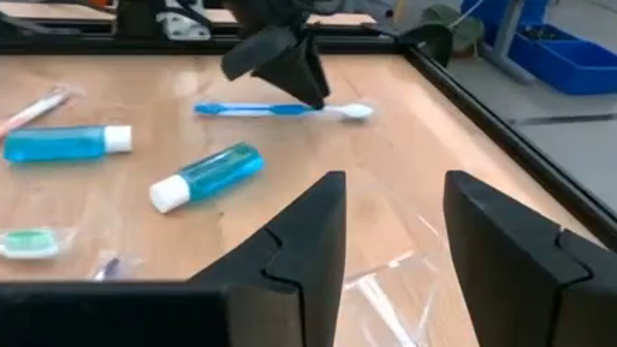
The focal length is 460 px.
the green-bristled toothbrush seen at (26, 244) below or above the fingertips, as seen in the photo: below
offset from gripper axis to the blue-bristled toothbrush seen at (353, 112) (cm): left: 0.8, down: 12.3
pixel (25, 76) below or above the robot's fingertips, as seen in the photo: above
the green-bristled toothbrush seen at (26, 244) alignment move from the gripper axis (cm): left: 22.1, down: 12.9
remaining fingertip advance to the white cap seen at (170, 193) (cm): 19.5
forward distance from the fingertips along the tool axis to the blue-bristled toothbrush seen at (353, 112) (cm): 37.0
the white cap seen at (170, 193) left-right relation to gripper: left
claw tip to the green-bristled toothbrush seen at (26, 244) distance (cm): 29.6
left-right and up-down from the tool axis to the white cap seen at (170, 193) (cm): left: 14.3, down: 12.0
